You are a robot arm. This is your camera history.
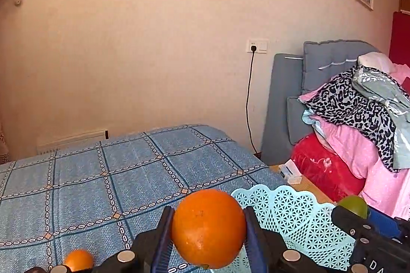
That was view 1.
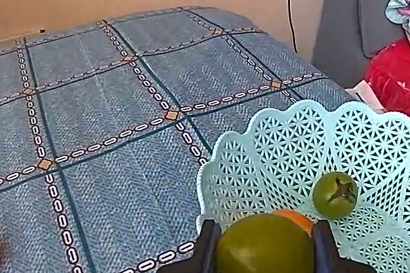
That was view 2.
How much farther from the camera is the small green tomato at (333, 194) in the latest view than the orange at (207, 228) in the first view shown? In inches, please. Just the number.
6.5
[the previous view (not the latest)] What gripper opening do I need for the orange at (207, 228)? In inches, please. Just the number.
1.4
